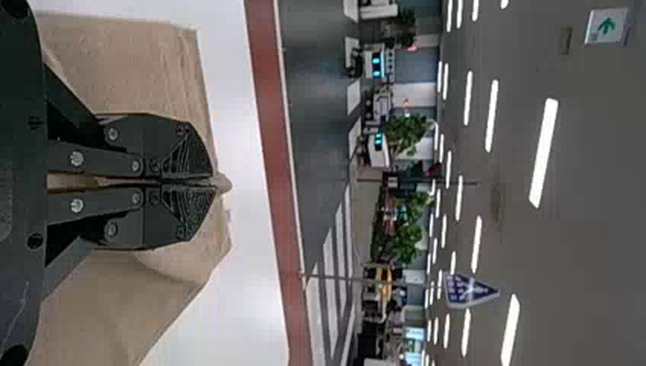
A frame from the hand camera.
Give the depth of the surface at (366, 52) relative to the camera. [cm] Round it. 654cm
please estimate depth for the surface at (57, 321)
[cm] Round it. 26cm
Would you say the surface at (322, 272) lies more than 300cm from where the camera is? yes
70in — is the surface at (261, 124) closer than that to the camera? no
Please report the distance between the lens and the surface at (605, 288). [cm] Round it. 265cm
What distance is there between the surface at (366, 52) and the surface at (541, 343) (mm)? 5491mm
